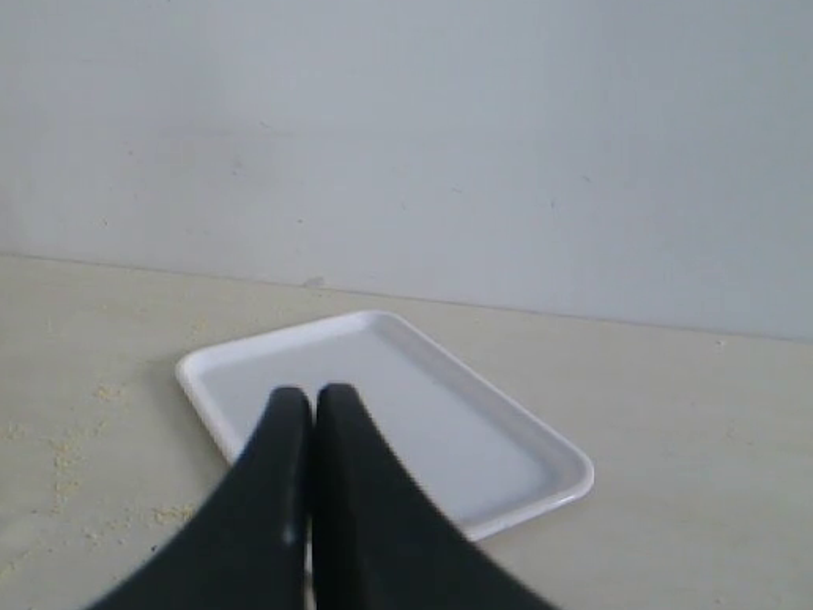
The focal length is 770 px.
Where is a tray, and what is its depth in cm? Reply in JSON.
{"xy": [448, 415], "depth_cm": 53.4}
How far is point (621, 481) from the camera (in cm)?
47.0
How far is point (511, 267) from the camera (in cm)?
67.1
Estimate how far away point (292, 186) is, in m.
0.698
